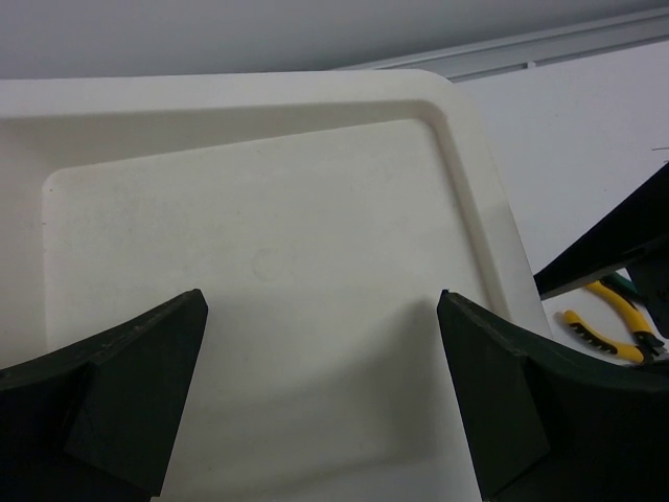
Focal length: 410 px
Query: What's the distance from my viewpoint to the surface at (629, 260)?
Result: Roughly 16.4 cm from the viewpoint.
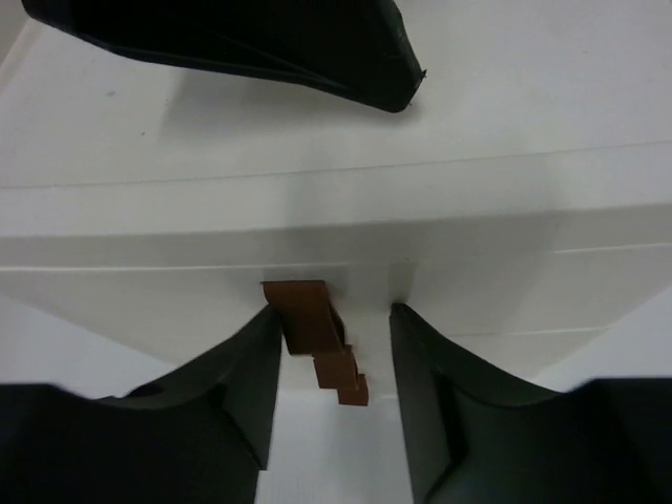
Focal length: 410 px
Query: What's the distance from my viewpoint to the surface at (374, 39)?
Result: Roughly 9.5 cm from the viewpoint.
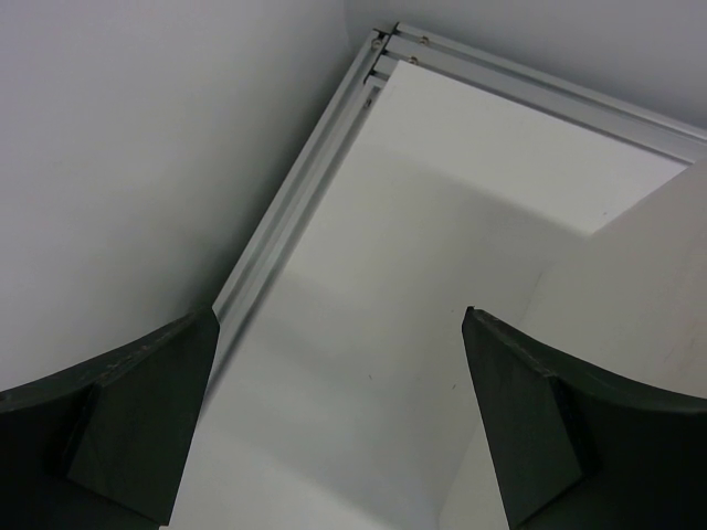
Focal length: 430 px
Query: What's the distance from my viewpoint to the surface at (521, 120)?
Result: Roughly 43.4 cm from the viewpoint.
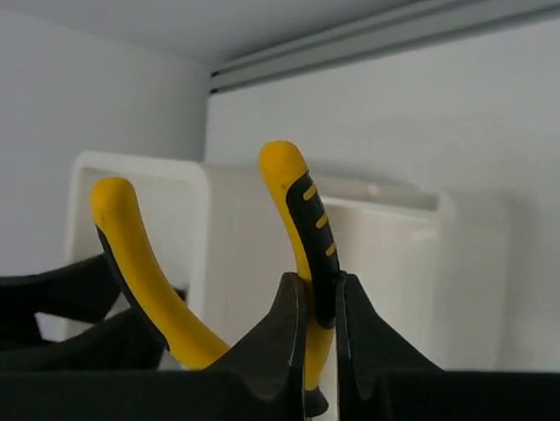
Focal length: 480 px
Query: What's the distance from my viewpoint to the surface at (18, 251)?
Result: Roughly 77.5 cm from the viewpoint.
